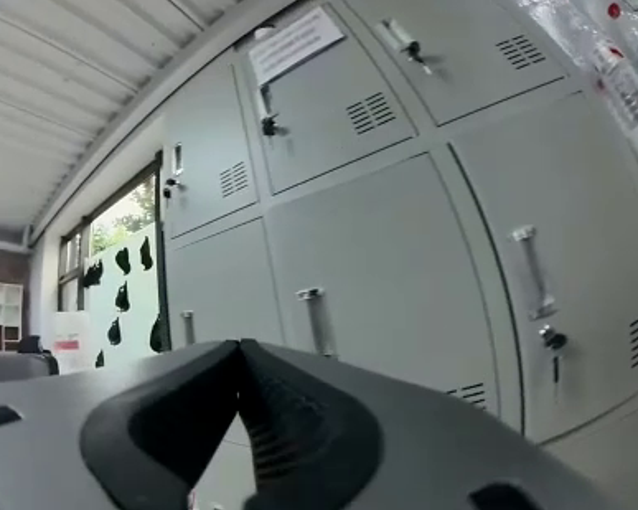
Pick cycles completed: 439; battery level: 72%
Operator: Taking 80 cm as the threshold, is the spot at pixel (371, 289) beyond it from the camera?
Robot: no
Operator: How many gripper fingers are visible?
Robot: Two fingers
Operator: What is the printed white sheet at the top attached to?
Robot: A grey locker door
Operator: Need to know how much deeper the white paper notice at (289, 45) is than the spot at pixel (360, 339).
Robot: Estimated 8.4 cm.
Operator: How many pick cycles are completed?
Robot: 439 pick cycles have been completed.
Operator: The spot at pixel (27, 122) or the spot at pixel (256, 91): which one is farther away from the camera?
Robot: The spot at pixel (27, 122), I'd say.
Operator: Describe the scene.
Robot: A bank of grey metal lockers with handles, keys and vent slots fills most of the view, seen from a low, tilted angle. To the left is a window with dark shapes on its lower part, under a white ridged ceiling. A dark gripper is in the foreground.
